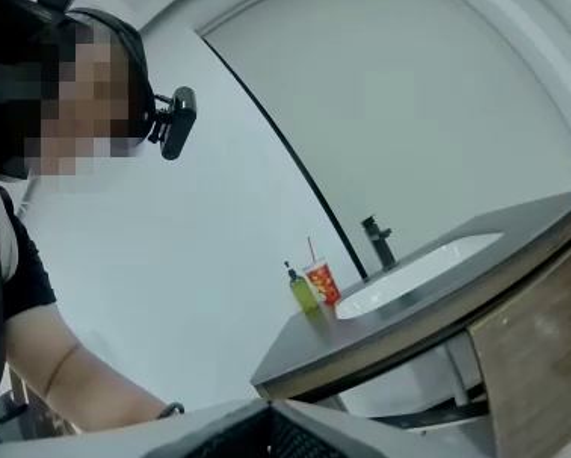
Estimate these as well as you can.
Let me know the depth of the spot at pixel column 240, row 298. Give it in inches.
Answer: Roughly 35.7 in from the viewpoint.
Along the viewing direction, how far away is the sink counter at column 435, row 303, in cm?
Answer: Looks like 30.5 cm.
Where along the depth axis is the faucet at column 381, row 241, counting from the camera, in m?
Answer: It's roughly 0.675 m from the lens.
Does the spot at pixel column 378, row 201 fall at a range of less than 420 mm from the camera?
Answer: Nope
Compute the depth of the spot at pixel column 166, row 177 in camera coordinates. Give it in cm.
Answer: About 104.9 cm.
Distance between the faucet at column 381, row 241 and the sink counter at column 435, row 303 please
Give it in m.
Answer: Just about 0.382 m.
